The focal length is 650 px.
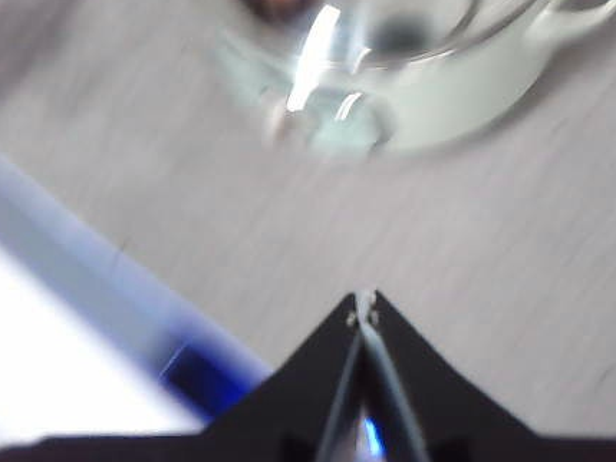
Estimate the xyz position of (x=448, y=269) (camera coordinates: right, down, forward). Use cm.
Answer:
(9.6, 2.6, 44.0)

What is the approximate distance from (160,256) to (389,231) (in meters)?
0.171

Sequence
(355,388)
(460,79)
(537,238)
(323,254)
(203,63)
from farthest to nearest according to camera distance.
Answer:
(203,63), (323,254), (537,238), (460,79), (355,388)

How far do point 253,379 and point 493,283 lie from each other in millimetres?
175

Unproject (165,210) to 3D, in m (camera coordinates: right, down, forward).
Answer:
(-0.107, -0.016, 0.501)

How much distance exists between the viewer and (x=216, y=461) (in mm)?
58

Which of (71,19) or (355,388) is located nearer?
(355,388)

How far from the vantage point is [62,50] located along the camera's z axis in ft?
1.833

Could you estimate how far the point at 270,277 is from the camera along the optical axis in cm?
47.0

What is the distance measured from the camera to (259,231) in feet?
1.574

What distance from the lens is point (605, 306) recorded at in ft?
1.345

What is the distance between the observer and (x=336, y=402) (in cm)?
9.3

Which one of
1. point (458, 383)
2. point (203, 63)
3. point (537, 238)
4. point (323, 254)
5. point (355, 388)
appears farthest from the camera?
point (203, 63)

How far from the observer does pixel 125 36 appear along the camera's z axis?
0.548 meters

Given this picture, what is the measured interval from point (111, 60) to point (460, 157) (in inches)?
11.77

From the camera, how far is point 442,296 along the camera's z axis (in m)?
0.437

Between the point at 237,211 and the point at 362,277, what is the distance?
0.107 m

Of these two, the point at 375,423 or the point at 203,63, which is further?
the point at 203,63

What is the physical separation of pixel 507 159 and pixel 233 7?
0.214 metres

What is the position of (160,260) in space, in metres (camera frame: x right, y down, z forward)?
(-0.108, 0.021, 0.492)

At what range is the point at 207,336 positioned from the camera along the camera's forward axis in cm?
46.9

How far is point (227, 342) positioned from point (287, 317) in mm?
45

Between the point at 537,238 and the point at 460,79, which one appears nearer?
the point at 460,79
